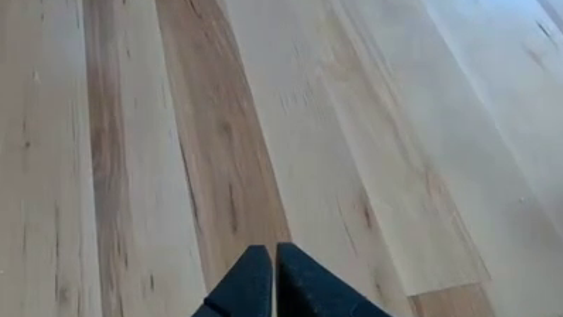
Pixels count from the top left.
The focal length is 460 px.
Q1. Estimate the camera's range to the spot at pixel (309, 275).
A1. About 0.086 metres from the camera.

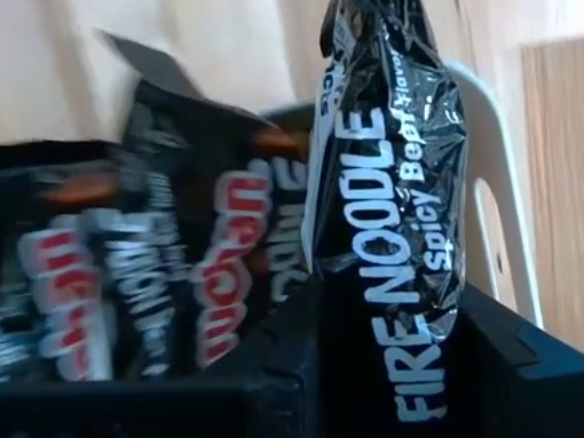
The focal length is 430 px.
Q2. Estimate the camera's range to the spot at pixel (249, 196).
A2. About 0.133 metres from the camera.

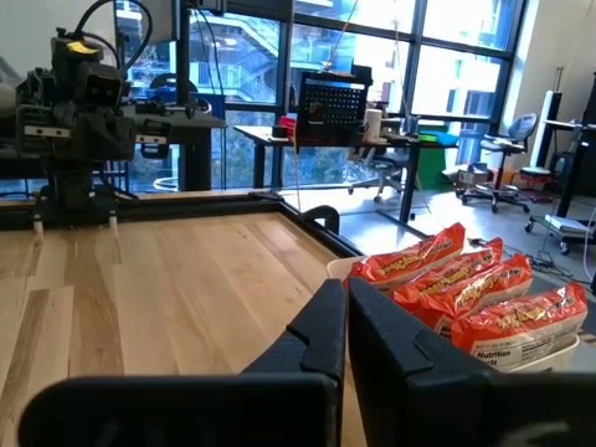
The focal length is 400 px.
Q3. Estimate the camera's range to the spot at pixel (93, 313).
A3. About 0.436 metres from the camera.

